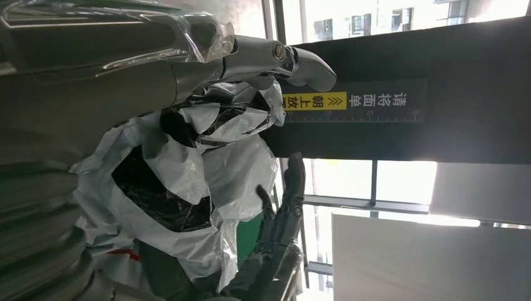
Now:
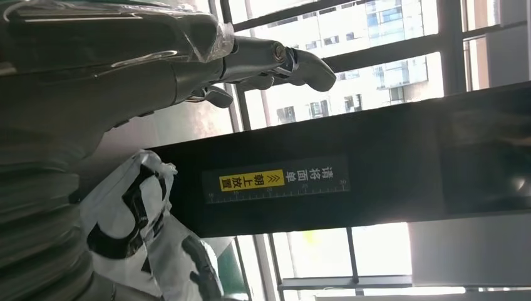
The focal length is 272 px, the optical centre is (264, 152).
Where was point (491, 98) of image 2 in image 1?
out of view
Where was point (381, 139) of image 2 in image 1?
[478, 63]
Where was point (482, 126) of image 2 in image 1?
out of view
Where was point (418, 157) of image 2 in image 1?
[521, 89]
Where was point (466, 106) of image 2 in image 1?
out of view
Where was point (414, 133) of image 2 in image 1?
[527, 58]
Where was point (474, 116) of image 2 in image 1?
out of view
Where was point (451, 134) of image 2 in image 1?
out of view
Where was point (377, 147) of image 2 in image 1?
[469, 73]
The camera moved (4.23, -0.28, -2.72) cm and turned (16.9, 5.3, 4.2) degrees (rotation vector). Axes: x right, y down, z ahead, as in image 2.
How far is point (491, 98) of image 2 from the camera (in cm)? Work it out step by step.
In image 1: out of view, so can't triangulate
Depth ≈ 30.7 cm
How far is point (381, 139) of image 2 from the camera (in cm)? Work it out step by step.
In image 1: (478, 63)
Lens distortion: small
Corrected for the turn = (478, 63) rotated by (-16.9, -5.3, -4.2) degrees = (427, 136)
Parallax in x = 427 - 381 = 46 px
Pixels from centre = 427 - 264 = 163 px
Depth = (focal length × move right - pixels from centre × move ahead) / parallax = (272 × 4.23 - 163 × (-2.72)) / 46 = (1150.56 - (-443.36)) / 46 = 1593.92 / 46 = 34.7 cm
